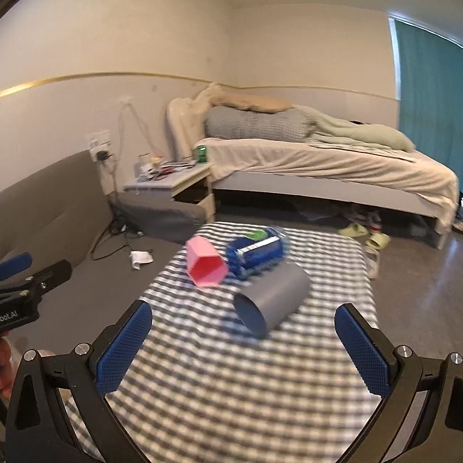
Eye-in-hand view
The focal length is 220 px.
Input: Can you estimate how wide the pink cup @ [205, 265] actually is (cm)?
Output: Best guess: 6.2cm.
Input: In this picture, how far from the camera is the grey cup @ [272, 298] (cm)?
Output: Close to 27.1cm.
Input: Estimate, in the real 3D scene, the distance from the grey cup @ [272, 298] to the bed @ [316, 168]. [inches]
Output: Somewhere around 49.3in.
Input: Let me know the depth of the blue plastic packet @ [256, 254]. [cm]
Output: Roughly 37.6cm.
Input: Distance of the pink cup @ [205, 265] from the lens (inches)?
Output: Somewhere near 14.4in.
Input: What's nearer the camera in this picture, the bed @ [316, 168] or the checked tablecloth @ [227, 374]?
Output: Pretty sure it's the checked tablecloth.
